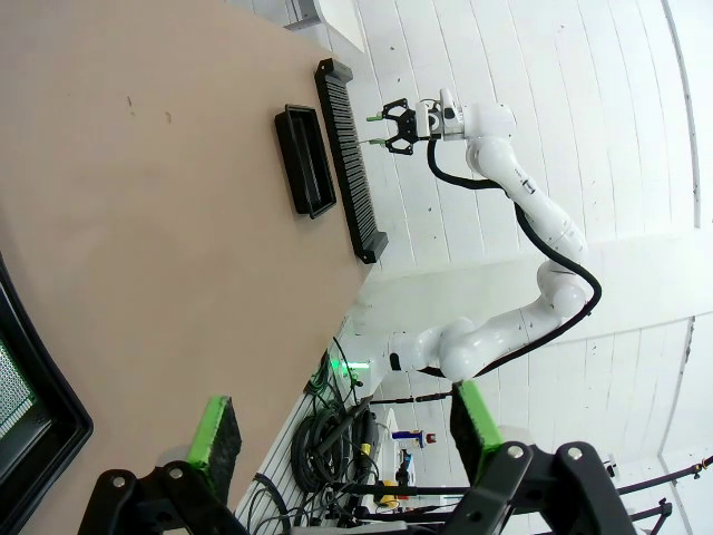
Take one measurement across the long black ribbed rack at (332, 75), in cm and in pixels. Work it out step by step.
Actual span ≈ 47.8 cm
Edge pixels: (329, 59), (373, 262)
Span in the image = √((373 - 329)² + (262 - 59)²) = 208 px
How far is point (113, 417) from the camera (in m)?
0.26
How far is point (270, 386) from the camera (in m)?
0.49
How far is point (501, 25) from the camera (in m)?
1.67
